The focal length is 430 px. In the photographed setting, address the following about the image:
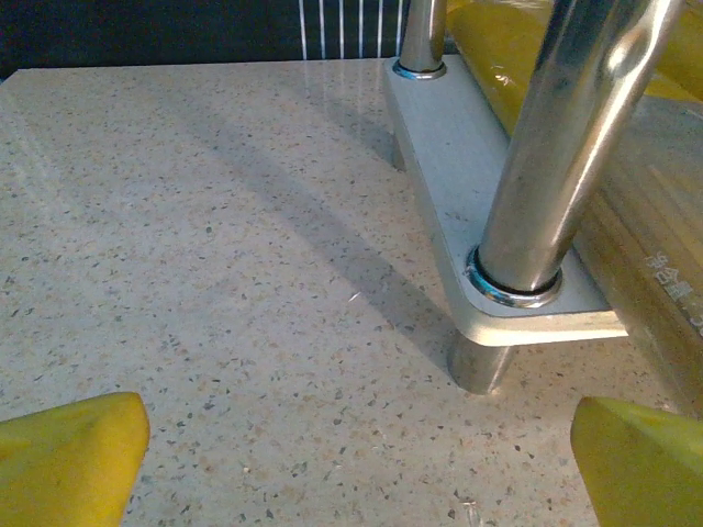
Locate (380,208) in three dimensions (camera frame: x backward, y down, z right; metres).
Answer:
(-0.262, -0.034, 0.018)

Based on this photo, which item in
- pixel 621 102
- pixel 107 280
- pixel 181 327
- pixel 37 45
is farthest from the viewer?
pixel 37 45

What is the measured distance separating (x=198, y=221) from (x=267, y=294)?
74mm

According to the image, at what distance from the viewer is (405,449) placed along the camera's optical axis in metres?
0.163

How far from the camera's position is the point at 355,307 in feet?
0.687

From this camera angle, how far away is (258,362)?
0.619ft

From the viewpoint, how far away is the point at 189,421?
0.559ft

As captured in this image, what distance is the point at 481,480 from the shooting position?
0.155 metres

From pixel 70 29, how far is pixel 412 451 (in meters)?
0.464

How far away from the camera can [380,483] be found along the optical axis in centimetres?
15.4

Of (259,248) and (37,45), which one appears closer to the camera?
(259,248)

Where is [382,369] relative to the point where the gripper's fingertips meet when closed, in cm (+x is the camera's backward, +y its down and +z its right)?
(-9.4, 1.2, 1.2)

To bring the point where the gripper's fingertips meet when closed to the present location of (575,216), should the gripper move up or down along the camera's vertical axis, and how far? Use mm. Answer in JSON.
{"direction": "up", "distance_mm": 46}

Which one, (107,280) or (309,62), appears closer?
(107,280)

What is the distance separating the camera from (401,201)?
0.875 ft

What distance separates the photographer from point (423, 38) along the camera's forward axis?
0.752 feet

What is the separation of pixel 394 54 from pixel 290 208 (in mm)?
251

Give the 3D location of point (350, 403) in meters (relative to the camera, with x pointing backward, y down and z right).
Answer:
(-0.176, 0.058, 0.000)

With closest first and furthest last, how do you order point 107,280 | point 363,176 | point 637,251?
point 637,251, point 107,280, point 363,176

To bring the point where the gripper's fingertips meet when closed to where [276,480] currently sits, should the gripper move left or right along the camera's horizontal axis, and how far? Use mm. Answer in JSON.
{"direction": "left", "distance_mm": 29}

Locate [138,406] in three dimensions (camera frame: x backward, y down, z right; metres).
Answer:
(-0.092, 0.031, -0.046)

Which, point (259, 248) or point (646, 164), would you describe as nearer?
point (646, 164)

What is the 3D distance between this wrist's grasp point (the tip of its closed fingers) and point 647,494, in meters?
0.053

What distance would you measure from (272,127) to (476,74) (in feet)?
0.526

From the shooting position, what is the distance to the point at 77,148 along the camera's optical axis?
0.309 m

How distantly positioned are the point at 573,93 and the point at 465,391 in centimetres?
12.7

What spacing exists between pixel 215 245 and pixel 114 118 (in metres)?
0.186
